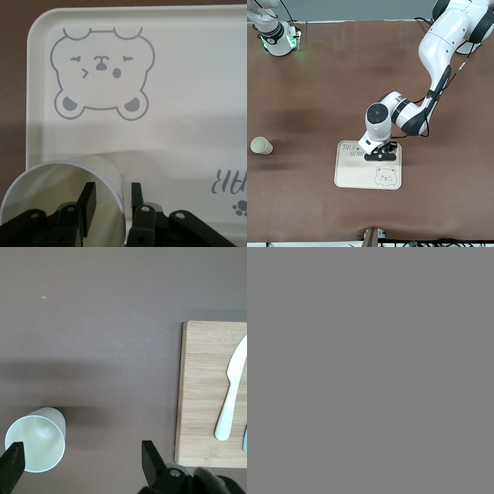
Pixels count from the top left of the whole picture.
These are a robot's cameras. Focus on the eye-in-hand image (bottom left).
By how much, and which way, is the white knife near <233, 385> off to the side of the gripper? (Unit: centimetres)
right: 23.1 cm

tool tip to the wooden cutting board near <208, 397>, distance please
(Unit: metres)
0.246 m

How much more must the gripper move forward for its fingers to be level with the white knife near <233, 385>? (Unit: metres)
0.152 m

